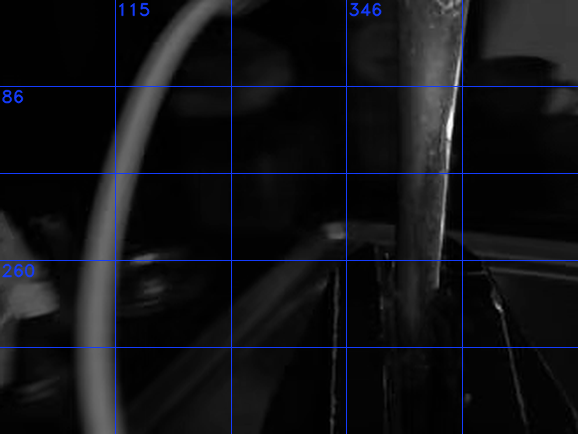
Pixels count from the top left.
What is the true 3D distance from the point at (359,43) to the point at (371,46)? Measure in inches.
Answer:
0.5
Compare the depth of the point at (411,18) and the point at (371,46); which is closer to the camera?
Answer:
point at (411,18)
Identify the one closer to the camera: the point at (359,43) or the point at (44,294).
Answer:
point at (44,294)
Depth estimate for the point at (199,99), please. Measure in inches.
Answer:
22.3
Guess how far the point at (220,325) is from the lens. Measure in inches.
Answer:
19.8
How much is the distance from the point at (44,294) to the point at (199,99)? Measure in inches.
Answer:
8.7
